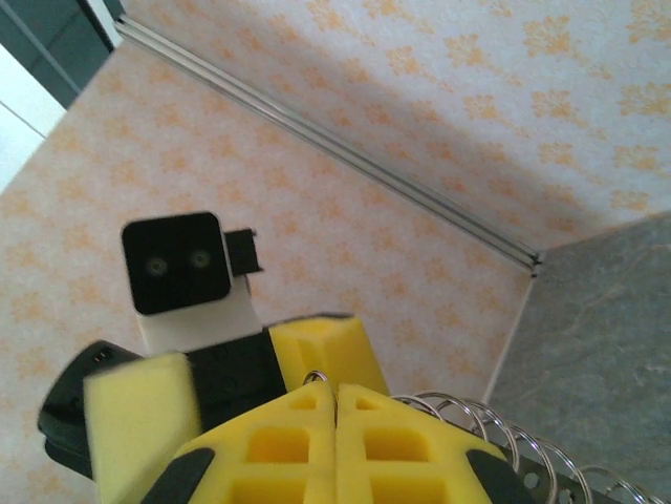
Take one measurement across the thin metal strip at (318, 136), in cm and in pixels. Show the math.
True size ≈ 94.9 cm
Edge pixels: (117, 21), (536, 261)
Apparent size = √((536 - 117)² + (261 - 21)²) = 483 px
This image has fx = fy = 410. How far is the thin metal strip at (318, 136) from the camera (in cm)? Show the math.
Depth = focal length · true size / apparent size = 410 · 94.9 / 483 = 80.6 cm
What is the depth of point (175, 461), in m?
0.060
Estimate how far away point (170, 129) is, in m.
0.785
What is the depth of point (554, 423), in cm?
53.2
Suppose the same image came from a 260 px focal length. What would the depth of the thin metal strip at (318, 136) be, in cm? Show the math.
Depth = focal length · true size / apparent size = 260 · 94.9 / 483 = 51.1 cm
